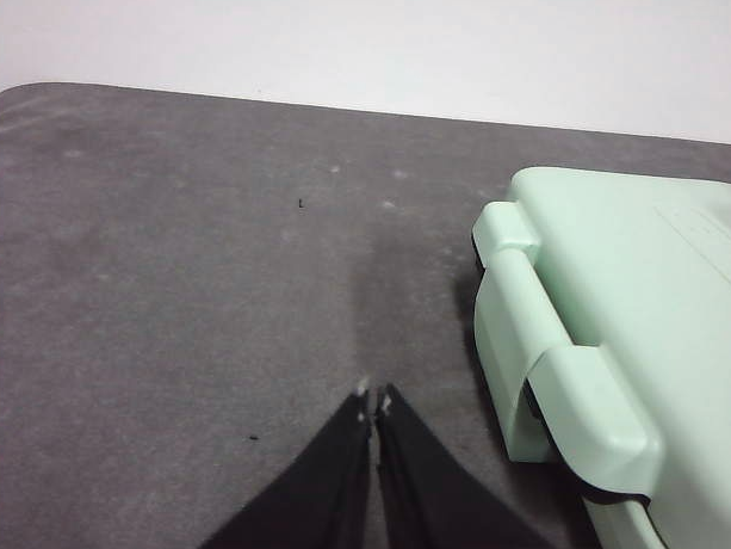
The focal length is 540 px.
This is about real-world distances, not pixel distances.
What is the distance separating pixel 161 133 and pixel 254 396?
0.39 m

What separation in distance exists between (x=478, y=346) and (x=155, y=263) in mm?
218

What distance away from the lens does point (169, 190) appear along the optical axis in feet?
1.49

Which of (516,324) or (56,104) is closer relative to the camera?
(516,324)

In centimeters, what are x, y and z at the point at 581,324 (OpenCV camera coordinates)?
(9.0, 2.1, 22.5)

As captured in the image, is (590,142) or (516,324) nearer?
(516,324)

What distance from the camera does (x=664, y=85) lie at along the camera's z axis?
69.2 cm

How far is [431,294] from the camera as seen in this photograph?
1.199 ft

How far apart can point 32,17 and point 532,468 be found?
0.71 metres

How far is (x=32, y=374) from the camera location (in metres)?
0.28

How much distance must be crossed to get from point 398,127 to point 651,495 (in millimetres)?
541

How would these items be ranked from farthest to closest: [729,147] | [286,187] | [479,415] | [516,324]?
[729,147] > [286,187] > [479,415] > [516,324]

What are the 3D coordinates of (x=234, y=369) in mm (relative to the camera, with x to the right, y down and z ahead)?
(-70, 51, 290)

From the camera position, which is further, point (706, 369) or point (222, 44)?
point (222, 44)

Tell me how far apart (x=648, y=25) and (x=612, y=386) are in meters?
0.63

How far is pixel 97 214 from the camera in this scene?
410 mm

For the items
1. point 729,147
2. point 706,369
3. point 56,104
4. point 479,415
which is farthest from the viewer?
point 729,147

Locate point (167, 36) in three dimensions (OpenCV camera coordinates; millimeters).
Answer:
(-234, -282, 648)

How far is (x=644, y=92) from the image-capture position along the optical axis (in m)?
0.70

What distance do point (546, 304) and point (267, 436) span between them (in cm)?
14.2

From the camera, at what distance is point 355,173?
0.52 m

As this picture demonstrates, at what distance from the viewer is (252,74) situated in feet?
2.21

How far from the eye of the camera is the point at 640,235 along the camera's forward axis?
0.27 metres
